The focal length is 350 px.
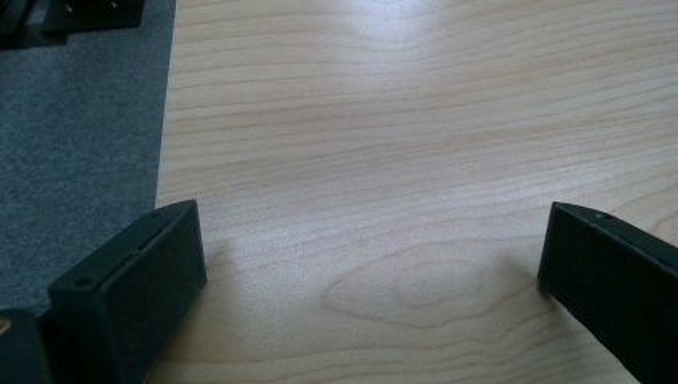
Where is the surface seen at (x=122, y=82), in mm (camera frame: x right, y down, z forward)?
(-637, -323, 1012)

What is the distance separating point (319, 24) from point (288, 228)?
0.298ft

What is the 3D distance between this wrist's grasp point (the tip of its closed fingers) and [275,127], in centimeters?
4.4

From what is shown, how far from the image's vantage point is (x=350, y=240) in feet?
0.33

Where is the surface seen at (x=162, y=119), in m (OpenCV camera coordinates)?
(-0.484, -0.200, 0.946)

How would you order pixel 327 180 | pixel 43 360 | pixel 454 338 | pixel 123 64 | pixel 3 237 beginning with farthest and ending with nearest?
1. pixel 123 64
2. pixel 3 237
3. pixel 327 180
4. pixel 454 338
5. pixel 43 360

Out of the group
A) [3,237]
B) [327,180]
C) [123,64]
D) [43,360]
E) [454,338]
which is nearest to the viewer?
[43,360]

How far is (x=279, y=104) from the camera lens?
0.408 feet

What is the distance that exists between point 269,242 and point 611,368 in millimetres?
94

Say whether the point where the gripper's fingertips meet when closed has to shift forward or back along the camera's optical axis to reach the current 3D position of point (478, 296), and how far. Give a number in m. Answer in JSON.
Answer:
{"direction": "back", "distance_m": 0.020}

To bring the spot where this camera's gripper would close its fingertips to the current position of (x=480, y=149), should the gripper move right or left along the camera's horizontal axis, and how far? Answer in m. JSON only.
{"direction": "right", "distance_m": 0.038}

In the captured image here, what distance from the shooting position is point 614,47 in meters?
0.14

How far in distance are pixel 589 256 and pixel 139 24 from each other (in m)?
1.39

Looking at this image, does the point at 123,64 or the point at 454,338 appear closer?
the point at 454,338

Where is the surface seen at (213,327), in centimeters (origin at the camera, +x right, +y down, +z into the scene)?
(-3.3, 3.5, 9.0)

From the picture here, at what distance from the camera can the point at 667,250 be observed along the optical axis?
0.06 m

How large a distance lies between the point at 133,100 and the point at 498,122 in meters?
1.10

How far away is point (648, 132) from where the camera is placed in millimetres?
119

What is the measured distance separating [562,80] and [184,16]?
0.506 ft

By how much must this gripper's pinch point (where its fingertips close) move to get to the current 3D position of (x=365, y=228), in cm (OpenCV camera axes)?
(-0.2, 0.3, -1.1)

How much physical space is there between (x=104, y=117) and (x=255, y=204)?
3.500ft

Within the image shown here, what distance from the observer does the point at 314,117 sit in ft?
0.40

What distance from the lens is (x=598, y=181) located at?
110 mm

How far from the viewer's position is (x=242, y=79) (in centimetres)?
13.0

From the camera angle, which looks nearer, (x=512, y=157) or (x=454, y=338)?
(x=454, y=338)

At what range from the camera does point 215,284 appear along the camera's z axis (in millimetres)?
95
